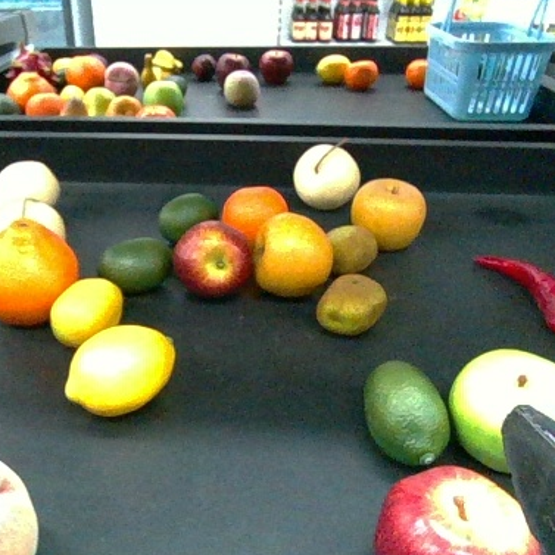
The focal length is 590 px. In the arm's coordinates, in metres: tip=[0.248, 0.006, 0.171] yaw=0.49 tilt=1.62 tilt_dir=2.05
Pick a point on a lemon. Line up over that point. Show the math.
Lemon: at (119, 370)
Where the gripper would land: below the picture
Offset right in the picture ~ -0.076 m
Offset up in the picture ~ 0.308 m
Picture right, in the arm's axes = (cos(yaw), sin(yaw)) = (cos(0.49), sin(0.49)) = (0.882, 0.471)
Picture up, in the arm's axes = (-sin(yaw), cos(yaw)) = (-0.471, 0.882)
Move = offset right * picture right + offset up * picture up = -0.076 * (0.882, 0.471) + 0.308 * (-0.471, 0.882) = (-0.212, 0.236) m
Target = tip + move = (0.248, 0.006) + (-0.212, 0.236) = (0.036, 0.242) m
Length of the move = sqrt((-0.212)**2 + 0.236**2) = 0.317 m
Lined up to begin with (within 0.02 m)? 0.317 >= 0.02, so no
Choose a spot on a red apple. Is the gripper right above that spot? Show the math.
Red apple: at (457, 549)
Where the gripper would land: below the picture
Offset right in the picture ~ 0.114 m
Offset up in the picture ~ 0.118 m
Picture right, in the arm's axes = (cos(yaw), sin(yaw)) = (cos(0.49), sin(0.49)) = (0.882, 0.471)
Picture up, in the arm's axes = (-sin(yaw), cos(yaw)) = (-0.471, 0.882)
Move = offset right * picture right + offset up * picture up = 0.114 * (0.882, 0.471) + 0.118 * (-0.471, 0.882) = (0.045, 0.158) m
Target = tip + move = (0.248, 0.006) + (0.045, 0.158) = (0.293, 0.164) m
Length of the move = sqrt(0.045**2 + 0.158**2) = 0.164 m
Lined up (within 0.02 m)? 0.164 >= 0.02, so no
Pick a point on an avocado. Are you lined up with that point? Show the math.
Avocado: at (405, 409)
Where the gripper would land: below the picture
Offset right in the picture ~ 0.135 m
Offset up in the picture ~ 0.257 m
Picture right, in the arm's axes = (cos(yaw), sin(yaw)) = (cos(0.49), sin(0.49)) = (0.882, 0.471)
Picture up, in the arm's axes = (-sin(yaw), cos(yaw)) = (-0.471, 0.882)
Move = offset right * picture right + offset up * picture up = 0.135 * (0.882, 0.471) + 0.257 * (-0.471, 0.882) = (-0.002, 0.290) m
Target = tip + move = (0.248, 0.006) + (-0.002, 0.290) = (0.246, 0.296) m
Length of the move = sqrt((-0.002)**2 + 0.290**2) = 0.290 m
Lined up (within 0.02 m)? 0.290 >= 0.02, so no
